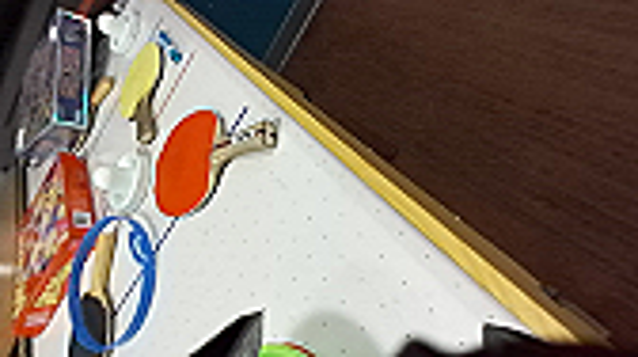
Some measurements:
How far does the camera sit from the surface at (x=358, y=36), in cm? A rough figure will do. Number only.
140

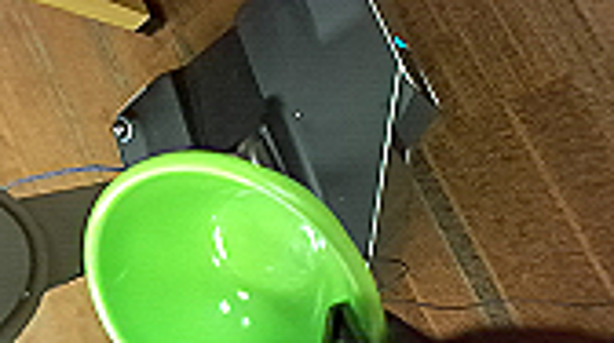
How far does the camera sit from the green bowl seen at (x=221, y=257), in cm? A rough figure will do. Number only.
17

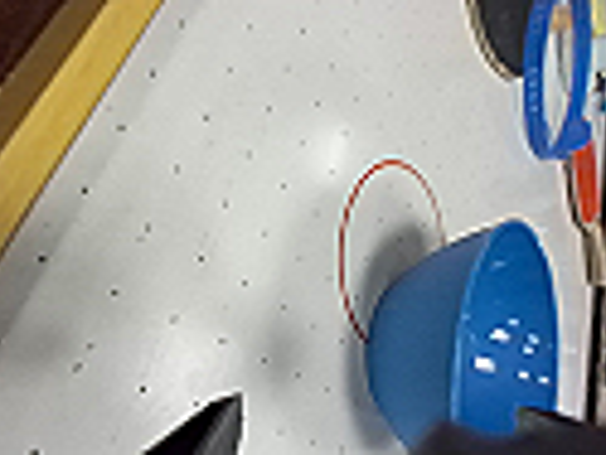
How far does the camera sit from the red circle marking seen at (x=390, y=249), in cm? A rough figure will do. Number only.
27

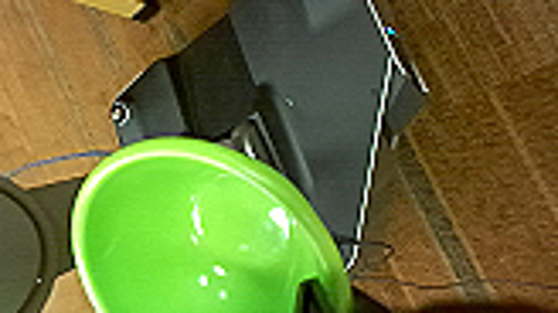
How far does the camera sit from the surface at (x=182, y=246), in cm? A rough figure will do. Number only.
17

